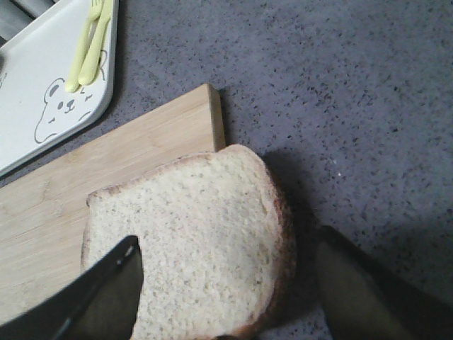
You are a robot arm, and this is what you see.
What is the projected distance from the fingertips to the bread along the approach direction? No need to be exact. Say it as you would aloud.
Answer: sixty-eight millimetres
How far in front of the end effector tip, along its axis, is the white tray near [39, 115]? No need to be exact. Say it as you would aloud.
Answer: three hundred ten millimetres
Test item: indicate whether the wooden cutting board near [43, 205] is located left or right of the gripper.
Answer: left
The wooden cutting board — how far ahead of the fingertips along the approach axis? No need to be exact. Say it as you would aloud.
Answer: one hundred seventy-five millimetres
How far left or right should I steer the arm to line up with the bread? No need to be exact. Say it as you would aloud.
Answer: twelve millimetres to the left
